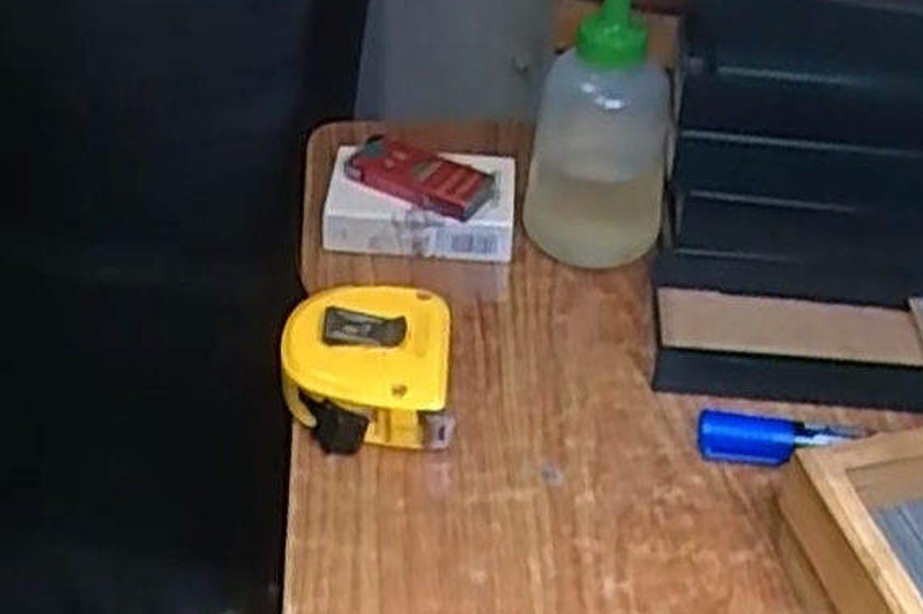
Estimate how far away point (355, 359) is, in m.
0.454
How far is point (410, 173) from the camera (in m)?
0.542
